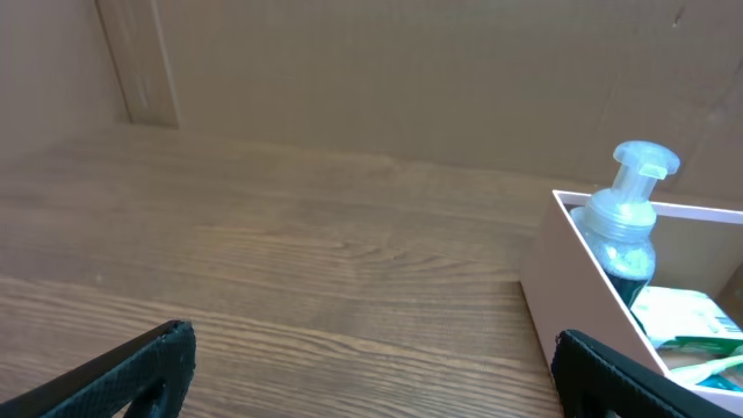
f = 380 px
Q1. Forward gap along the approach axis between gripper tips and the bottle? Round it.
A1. 15 cm

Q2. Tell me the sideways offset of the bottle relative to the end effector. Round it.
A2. 16 cm to the right

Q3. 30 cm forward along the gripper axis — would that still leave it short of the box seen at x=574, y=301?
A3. No

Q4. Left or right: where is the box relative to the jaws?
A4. Right

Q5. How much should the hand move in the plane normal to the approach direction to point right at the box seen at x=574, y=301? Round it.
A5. 14 cm to the right; 10 cm down

